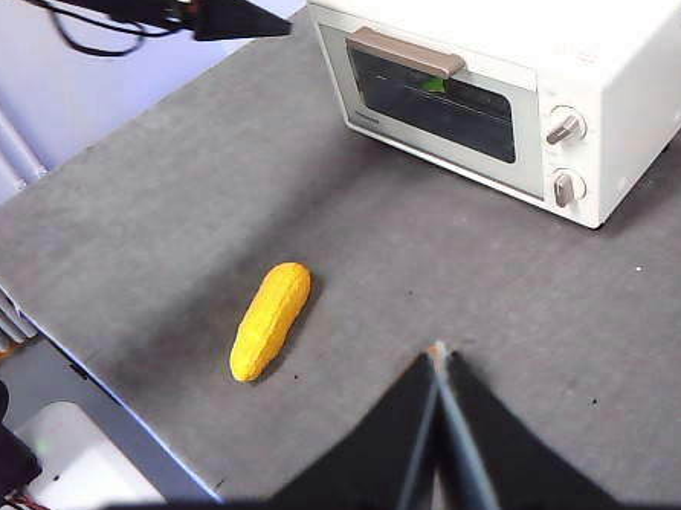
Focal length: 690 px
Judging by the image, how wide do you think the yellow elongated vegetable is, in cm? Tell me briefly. Maybe 4.6 cm.
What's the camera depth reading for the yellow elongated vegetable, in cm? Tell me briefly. The camera is 67.2 cm from the yellow elongated vegetable.
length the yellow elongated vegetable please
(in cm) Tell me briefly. close to 12.7 cm
